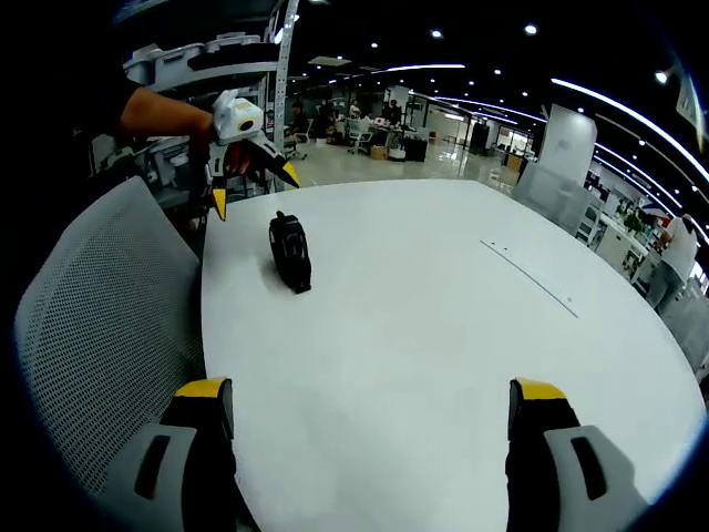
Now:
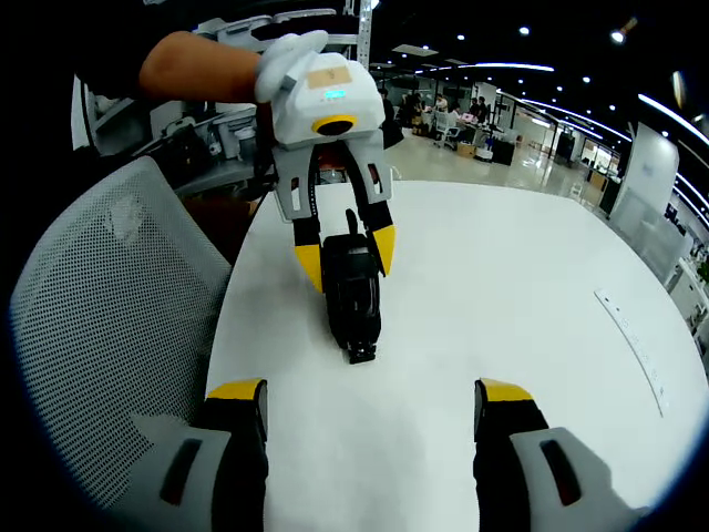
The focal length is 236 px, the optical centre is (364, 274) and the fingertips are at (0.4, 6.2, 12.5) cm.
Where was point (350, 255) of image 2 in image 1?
[287, 224]
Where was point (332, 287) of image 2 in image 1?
[281, 248]
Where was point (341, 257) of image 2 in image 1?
[282, 226]
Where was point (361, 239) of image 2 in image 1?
[292, 217]
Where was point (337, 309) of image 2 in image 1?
[284, 259]
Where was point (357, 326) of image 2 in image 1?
[297, 268]
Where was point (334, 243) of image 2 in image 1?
[275, 221]
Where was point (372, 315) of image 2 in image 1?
[304, 258]
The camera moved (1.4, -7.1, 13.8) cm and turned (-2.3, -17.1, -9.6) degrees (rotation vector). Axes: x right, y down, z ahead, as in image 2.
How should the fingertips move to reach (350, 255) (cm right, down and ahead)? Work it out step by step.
In image 1: (287, 224)
Lens distortion: too large to triangulate
Estimated depth: about 18.6 cm
Right of the camera = (x - centre x) * depth / focal length = (350 - 364) * 18.6 / 236 = -1.1 cm
Down from the camera = (y - centre y) * depth / focal length = (255 - 274) * 18.6 / 236 = -1.5 cm
Offset = (right, down, depth) - fingertips = (-1.1, -1.5, 18.6) - (0.4, 6.2, 12.5) = (-1.5, -7.7, 6.1) cm
Would the fingertips close on that exact spot? no
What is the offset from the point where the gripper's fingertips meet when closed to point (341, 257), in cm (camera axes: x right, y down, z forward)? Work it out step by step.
In image 1: (282, 226)
Lens distortion: too large to triangulate
Estimated depth: about 18.6 cm
Right of the camera = (x - centre x) * depth / focal length = (341 - 364) * 18.6 / 236 = -1.8 cm
Down from the camera = (y - centre y) * depth / focal length = (257 - 274) * 18.6 / 236 = -1.3 cm
Offset = (right, down, depth) - fingertips = (-1.8, -1.3, 18.6) - (0.4, 6.2, 12.5) = (-2.2, -7.5, 6.1) cm
Would the fingertips close on that exact spot? no
